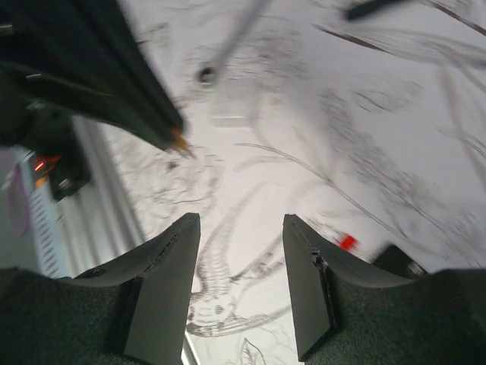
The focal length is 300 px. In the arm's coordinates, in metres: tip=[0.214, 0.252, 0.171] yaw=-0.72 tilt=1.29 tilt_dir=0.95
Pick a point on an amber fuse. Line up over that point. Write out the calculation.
Amber fuse: at (180, 141)
Spot straight below the gripper: (295, 264)
Gap right in the image ~ -0.024 m
Gap up in the image ~ 0.041 m
Image right, in the arm's axes = (cos(yaw), sin(yaw)) = (cos(-0.72), sin(-0.72)) = (0.752, -0.659)
Image up, in the arm's axes = (-sin(yaw), cos(yaw)) = (0.659, 0.752)
Move = gap right * image right + gap up * image up = -0.024 * (0.752, -0.659) + 0.041 * (0.659, 0.752) = (0.009, 0.047) m
New position = tip + move = (0.214, 0.252) + (0.009, 0.047) = (0.223, 0.299) m
Length of the move = sqrt(0.009**2 + 0.047**2) = 0.048 m
Lined up to begin with (within 0.02 m)? 0.048 >= 0.02, so no
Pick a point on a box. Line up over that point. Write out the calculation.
Box: at (395, 260)
Spot straight below the gripper: (295, 264)
Gap right in the image ~ 0.089 m
Gap up in the image ~ -0.002 m
Image right, in the arm's axes = (cos(yaw), sin(yaw)) = (cos(-0.72), sin(-0.72)) = (0.752, -0.659)
Image up, in the arm's axes = (-sin(yaw), cos(yaw)) = (0.659, 0.752)
Move = gap right * image right + gap up * image up = 0.089 * (0.752, -0.659) + (-0.002) * (0.659, 0.752) = (0.066, -0.060) m
New position = tip + move = (0.214, 0.252) + (0.066, -0.060) = (0.280, 0.192) m
Length of the move = sqrt(0.066**2 + (-0.060)**2) = 0.089 m
Lined up to begin with (within 0.02 m)? 0.089 >= 0.02, so no
